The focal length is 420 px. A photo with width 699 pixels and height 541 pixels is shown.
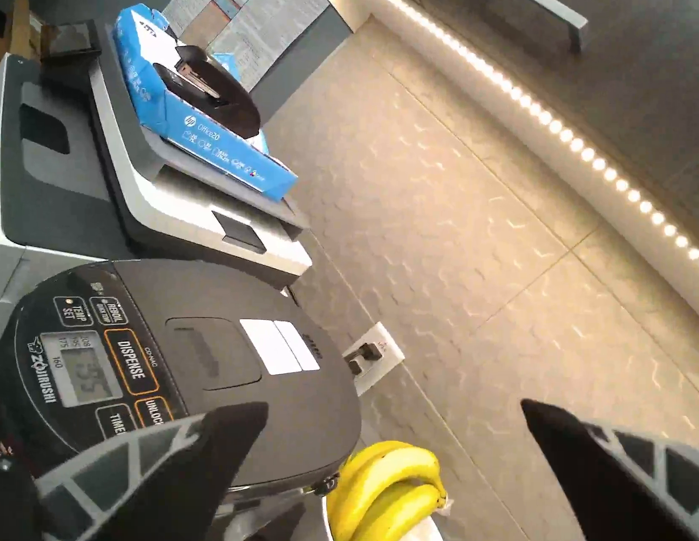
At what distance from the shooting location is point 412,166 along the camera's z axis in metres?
0.699

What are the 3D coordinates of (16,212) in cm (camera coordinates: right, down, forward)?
(-31.8, -5.8, 37.2)

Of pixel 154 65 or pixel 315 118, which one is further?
pixel 315 118

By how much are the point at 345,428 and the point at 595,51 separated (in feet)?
1.083

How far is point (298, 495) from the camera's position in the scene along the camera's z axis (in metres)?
0.293

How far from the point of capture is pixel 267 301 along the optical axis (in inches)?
14.86

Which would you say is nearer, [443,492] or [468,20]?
[468,20]

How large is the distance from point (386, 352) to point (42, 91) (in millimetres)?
628

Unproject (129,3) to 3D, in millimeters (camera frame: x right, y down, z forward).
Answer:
(-885, -1063, 1545)

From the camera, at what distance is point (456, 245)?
0.633 m

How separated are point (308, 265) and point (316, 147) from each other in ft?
1.005

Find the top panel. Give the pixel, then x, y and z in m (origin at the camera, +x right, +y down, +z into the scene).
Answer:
[131, 361], at (-0.121, 0.049, 0.226)

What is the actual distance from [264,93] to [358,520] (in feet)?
2.868

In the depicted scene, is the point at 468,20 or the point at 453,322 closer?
the point at 468,20

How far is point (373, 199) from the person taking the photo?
0.726 meters

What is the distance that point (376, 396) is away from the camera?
652 mm

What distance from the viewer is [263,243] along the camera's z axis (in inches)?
21.74

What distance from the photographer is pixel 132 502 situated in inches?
2.47
